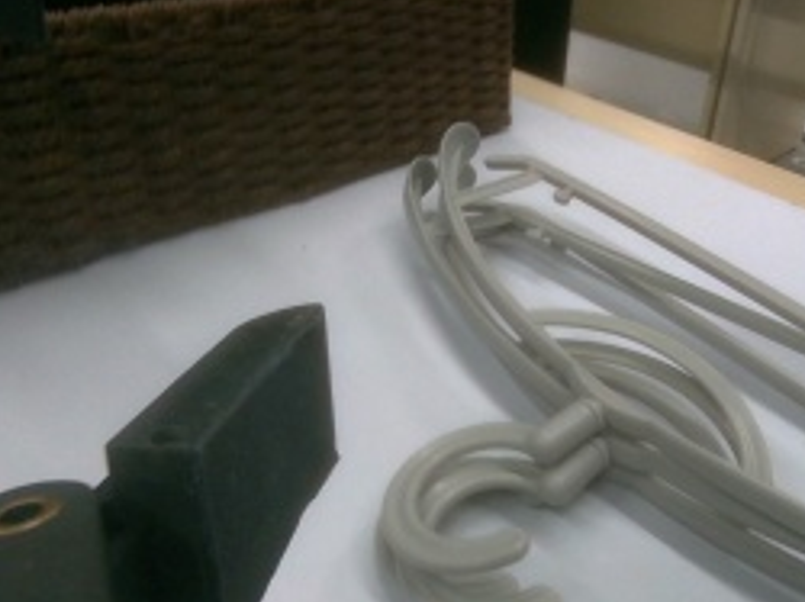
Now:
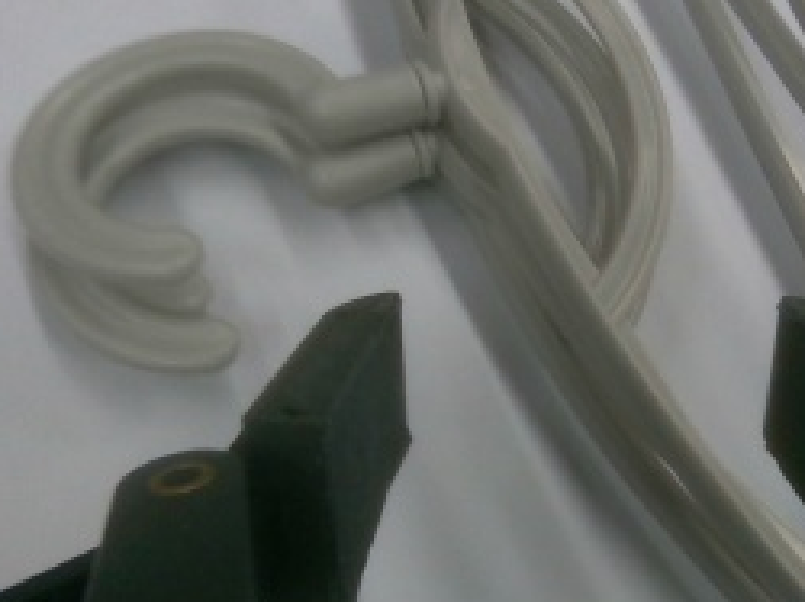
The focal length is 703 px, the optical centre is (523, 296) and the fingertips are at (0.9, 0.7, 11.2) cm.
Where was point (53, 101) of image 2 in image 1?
[391, 489]
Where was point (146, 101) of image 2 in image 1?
[435, 481]
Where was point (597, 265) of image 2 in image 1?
[735, 458]
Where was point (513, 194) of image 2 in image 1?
[667, 443]
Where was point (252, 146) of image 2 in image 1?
[498, 488]
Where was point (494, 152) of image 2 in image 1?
[645, 426]
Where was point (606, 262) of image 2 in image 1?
[739, 455]
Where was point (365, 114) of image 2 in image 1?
[567, 434]
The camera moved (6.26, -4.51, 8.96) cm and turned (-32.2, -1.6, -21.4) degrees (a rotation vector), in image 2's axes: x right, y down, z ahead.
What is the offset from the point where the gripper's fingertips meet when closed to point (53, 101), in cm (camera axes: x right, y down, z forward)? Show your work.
In image 1: (391, 489)
Lens distortion: small
With the camera's turn undone = (391, 489) rotated by (32.2, 1.6, 21.4) degrees = (422, 32)
Disparity in x = 422 − 53 = 369 px
Pixels from centre = 422 − 523 = -101 px
Depth = (focal length × move right − pixels from centre × move ahead) / disparity = (703 × 6.26 − (-101) × 8.96) / 369 = (4400.78 − (-904.96)) / 369 = 5305.74 / 369 = 14.4 cm
Right of the camera = (x − centre x) × depth / focal length = (53 − 523) × 14.4 / 703 = -9.6 cm
Down from the camera = (y − centre y) × depth / focal length = (101 − 296) × 14.4 / 703 = -4.0 cm
From the fingertips = (right, down, depth) − fingertips = (-9.6, -4.0, 14.4) − (0.9, 0.7, 11.2) = (-10.5, -4.7, 3.2) cm
Between the fingers? no
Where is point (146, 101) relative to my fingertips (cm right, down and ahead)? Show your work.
In image 1: (435, 481)
Lens distortion: small
With the camera's turn undone = (435, 481) rotated by (32.2, 1.6, 21.4) degrees = (466, 41)
Disparity in x = 466 − 146 = 320 px
Pixels from centre = 466 − 523 = -57 px
Depth = (focal length × move right − pixels from centre × move ahead) / disparity = (703 × 6.26 − (-57) × 8.96) / 320 = (4400.78 − (-510.72)) / 320 = 4911.5 / 320 = 15.3 cm
Right of the camera = (x − centre x) × depth / focal length = (146 − 523) × 15.3 / 703 = -8.2 cm
Down from the camera = (y − centre y) × depth / focal length = (101 − 296) × 15.3 / 703 = -4.2 cm
From the fingertips = (right, down, depth) − fingertips = (-8.2, -4.2, 15.3) − (0.9, 0.7, 11.2) = (-9.1, -4.9, 4.1) cm
Between the fingers? no
